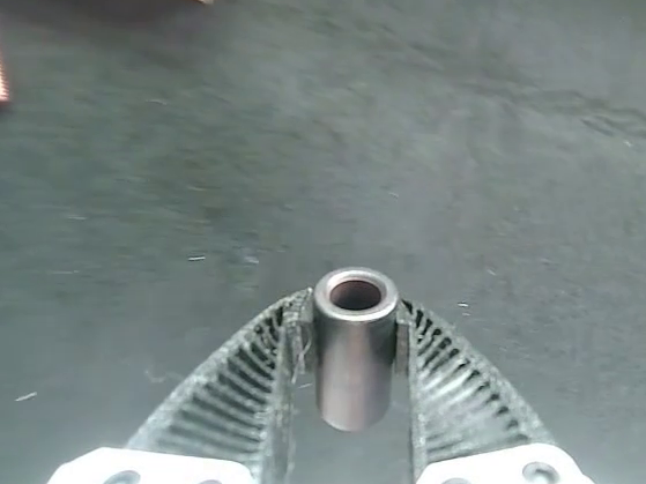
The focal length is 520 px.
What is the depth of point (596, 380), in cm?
24.4
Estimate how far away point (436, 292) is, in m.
0.229
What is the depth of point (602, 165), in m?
0.265
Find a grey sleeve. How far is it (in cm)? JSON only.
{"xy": [355, 351], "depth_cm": 11.7}
